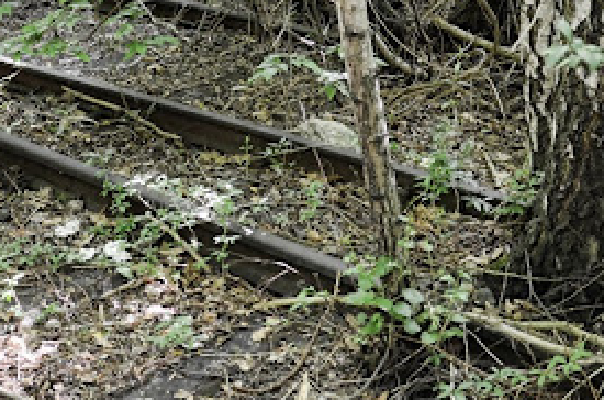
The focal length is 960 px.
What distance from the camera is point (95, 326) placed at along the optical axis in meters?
4.87

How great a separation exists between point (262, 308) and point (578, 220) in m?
1.62

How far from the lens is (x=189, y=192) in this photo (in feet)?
19.4

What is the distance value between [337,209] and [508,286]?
54.7 inches

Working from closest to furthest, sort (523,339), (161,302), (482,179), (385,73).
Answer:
(523,339), (161,302), (482,179), (385,73)

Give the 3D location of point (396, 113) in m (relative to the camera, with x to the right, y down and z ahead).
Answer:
(0.70, -0.65, 7.24)

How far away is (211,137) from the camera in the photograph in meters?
6.77

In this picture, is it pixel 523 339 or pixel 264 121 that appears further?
pixel 264 121

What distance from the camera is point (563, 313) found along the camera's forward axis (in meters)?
4.55

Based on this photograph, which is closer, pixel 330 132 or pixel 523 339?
pixel 523 339

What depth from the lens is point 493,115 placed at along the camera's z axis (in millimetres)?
7279

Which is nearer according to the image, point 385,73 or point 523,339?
point 523,339

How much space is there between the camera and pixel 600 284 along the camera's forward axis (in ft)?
15.0

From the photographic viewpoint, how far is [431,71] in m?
7.83

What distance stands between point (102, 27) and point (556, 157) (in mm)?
5767

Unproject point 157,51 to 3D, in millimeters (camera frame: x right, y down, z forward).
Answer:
(-1307, -1333, 8624)

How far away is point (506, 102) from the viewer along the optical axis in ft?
24.2

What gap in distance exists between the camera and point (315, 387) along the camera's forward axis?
14.5 ft

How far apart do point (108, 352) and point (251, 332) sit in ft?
2.35

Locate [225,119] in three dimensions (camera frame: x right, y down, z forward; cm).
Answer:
(-54, -56, 671)

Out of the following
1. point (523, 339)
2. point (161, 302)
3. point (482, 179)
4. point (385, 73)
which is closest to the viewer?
point (523, 339)

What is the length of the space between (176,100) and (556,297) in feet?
12.5

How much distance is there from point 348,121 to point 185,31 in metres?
2.65
